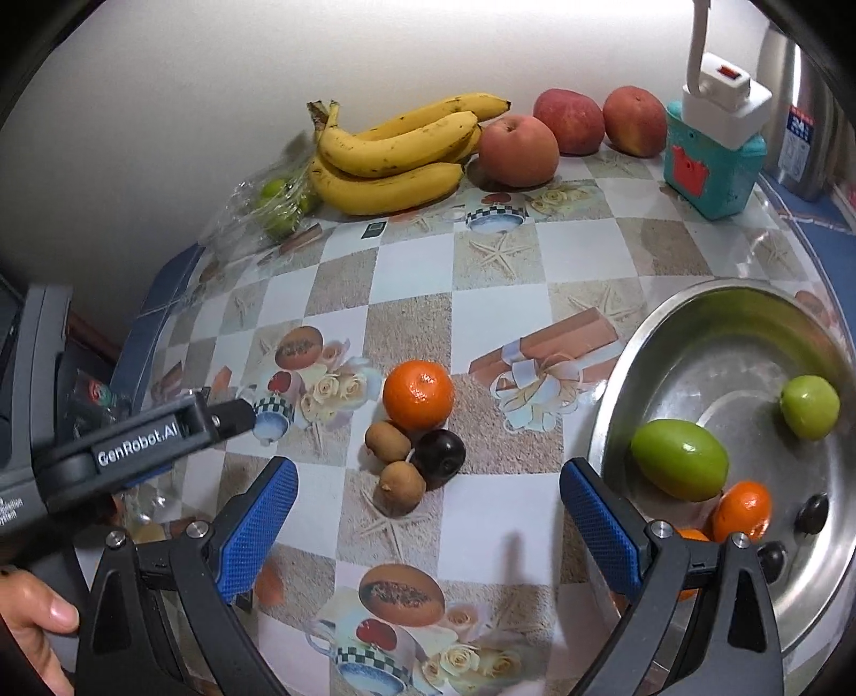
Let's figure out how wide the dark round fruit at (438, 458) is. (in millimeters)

28 millimeters

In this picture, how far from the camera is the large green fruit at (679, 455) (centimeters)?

11.5 centimeters

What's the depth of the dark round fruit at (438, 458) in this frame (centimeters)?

16.6 centimeters

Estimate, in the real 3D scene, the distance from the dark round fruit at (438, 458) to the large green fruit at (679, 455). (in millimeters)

122 millimeters

